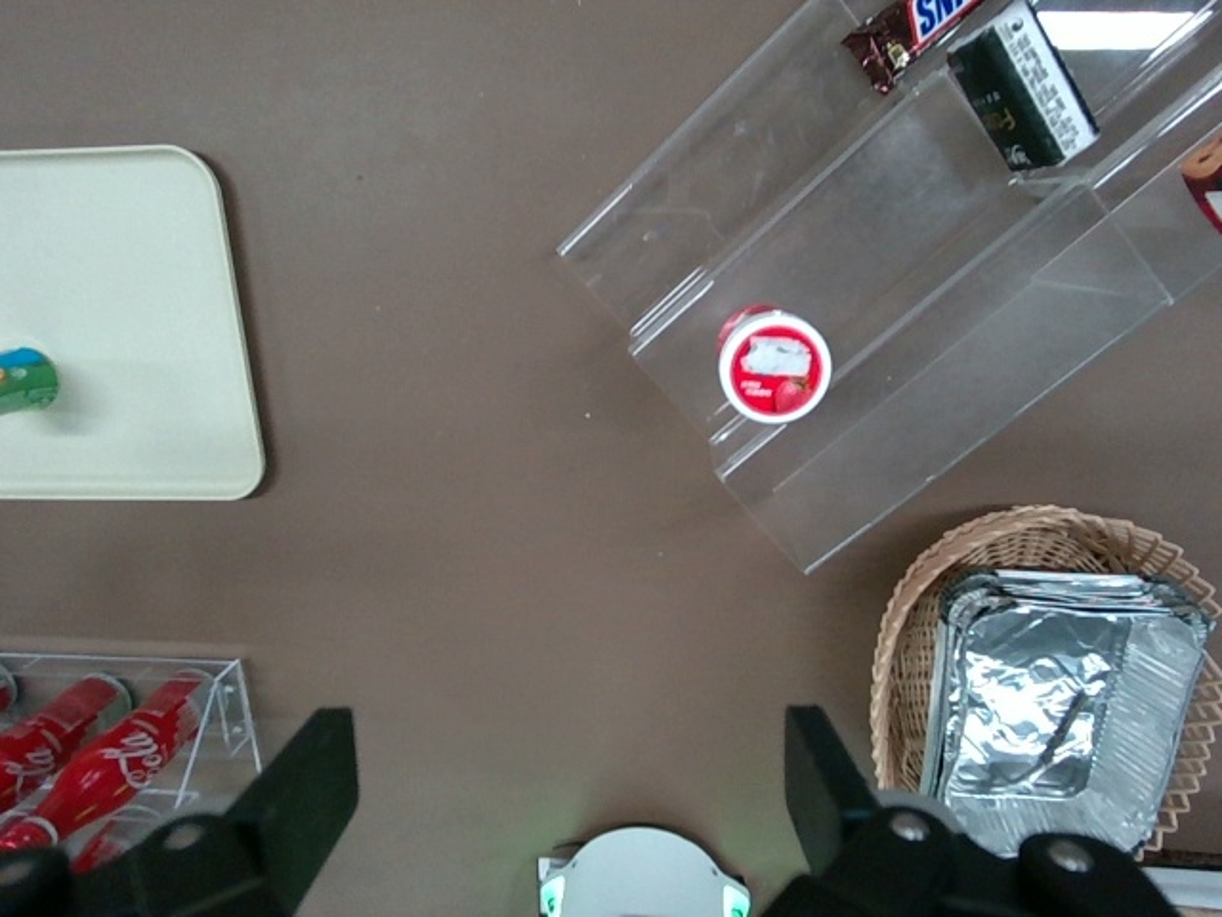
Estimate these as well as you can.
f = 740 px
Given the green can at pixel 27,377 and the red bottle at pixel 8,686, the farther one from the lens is the red bottle.
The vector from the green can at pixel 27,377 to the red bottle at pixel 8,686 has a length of 11.9 inches.
